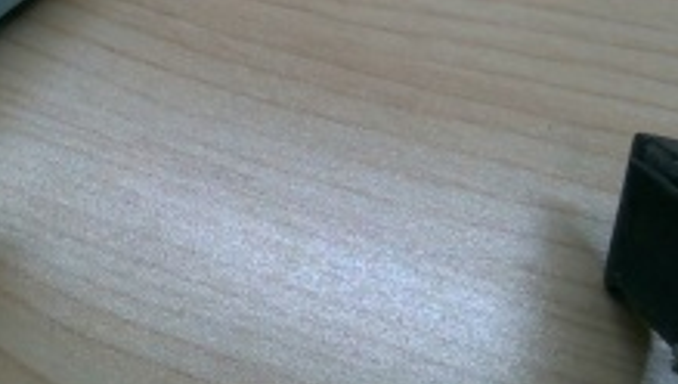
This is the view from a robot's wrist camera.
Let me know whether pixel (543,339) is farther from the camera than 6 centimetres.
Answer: Yep.
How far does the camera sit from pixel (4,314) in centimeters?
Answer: 9.3 centimetres.
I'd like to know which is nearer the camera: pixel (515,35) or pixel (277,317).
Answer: Pixel (277,317).
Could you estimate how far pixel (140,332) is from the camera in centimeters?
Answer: 9.5 centimetres.
